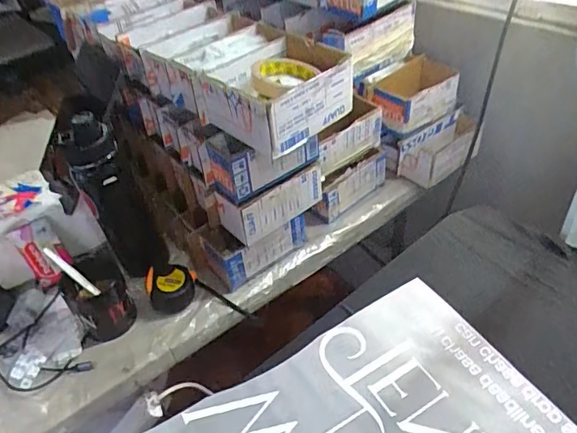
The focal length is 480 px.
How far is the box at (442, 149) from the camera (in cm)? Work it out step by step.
Opposite edges: (400, 176), (475, 122)
Actual span ≈ 17.1 cm
Apparent span = √((475 - 400)² + (176 - 122)²) = 92 px
Distance = focal length × actual span / apparent span = 480 × 17.1 / 92 = 89.2 cm
